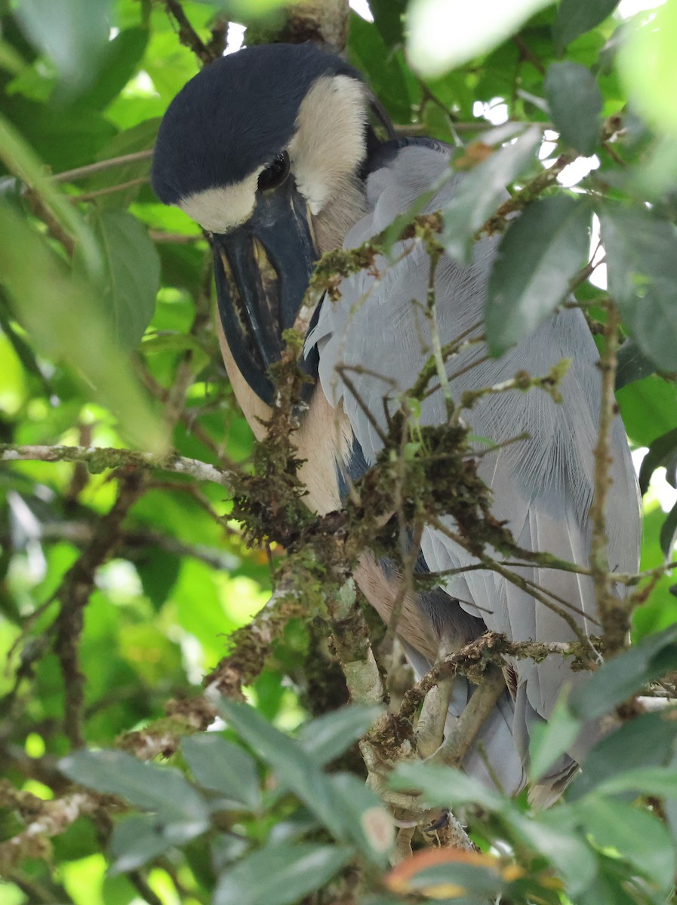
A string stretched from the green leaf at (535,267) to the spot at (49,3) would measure nineteen centimetres.
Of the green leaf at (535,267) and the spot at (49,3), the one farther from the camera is the green leaf at (535,267).
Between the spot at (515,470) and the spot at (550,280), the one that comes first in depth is the spot at (550,280).
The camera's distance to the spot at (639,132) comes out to fifty-three centimetres.
